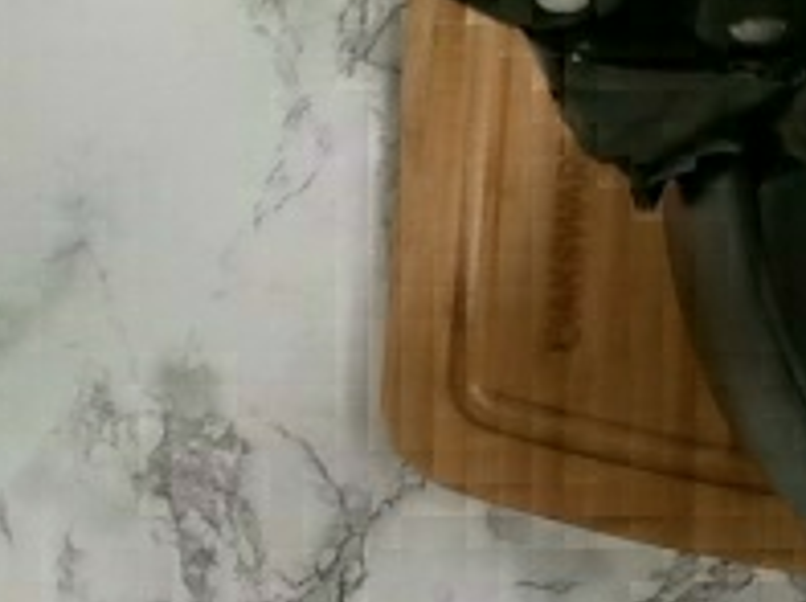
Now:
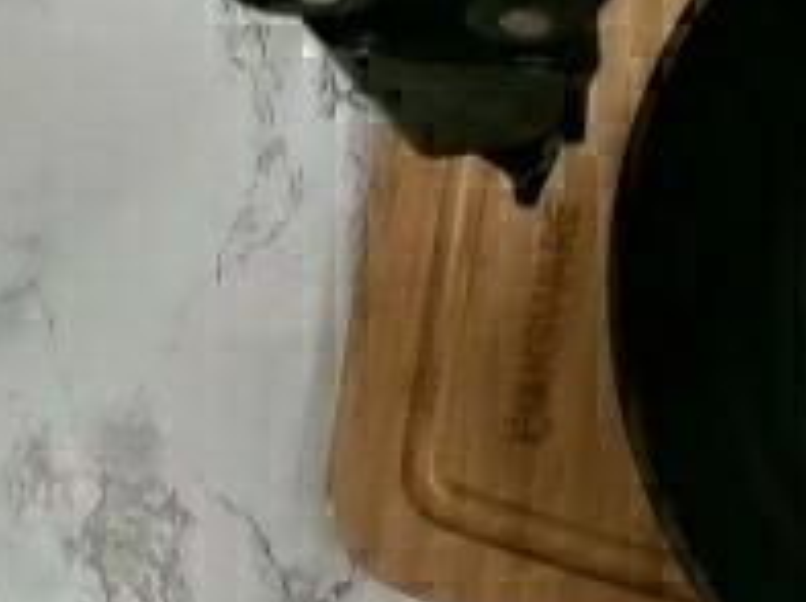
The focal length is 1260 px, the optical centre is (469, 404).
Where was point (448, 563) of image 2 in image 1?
[496, 461]
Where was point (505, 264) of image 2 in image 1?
[527, 196]
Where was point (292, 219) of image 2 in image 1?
[322, 170]
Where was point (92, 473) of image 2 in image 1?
[153, 411]
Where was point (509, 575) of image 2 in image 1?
[552, 468]
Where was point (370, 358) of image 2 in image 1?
[412, 284]
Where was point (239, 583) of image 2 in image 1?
[298, 501]
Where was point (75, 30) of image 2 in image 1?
[105, 6]
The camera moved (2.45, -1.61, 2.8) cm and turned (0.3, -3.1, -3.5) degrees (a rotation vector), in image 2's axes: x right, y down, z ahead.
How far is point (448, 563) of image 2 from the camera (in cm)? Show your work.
Same point in image 1: (496, 461)
Lens distortion: small
With the camera's turn undone = (496, 461) rotated by (-0.3, 3.1, 3.5) degrees = (561, 471)
Shift in x = 561 − 448 = 113 px
Pixels from centre = 561 − 469 = 92 px
Depth = (focal length × move right − pixels from centre × move ahead) / shift = (1260 × 2.45 − 92 × 2.8) / 113 = (3087 − 257.6) / 113 = 2829.4 / 113 = 25.0 cm
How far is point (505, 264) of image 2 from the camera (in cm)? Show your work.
Same point in image 1: (527, 196)
Lens distortion: small
With the camera's turn undone = (527, 196) rotated by (-0.3, 3.1, 3.5) degrees = (608, 208)
Shift in x = 608 − 505 = 103 px
Pixels from centre = 608 − 469 = 139 px
Depth = (focal length × move right − pixels from centre × move ahead) / shift = (1260 × 2.45 − 139 × 2.8) / 103 = (3087 − 389.2) / 103 = 2697.8 / 103 = 26.2 cm
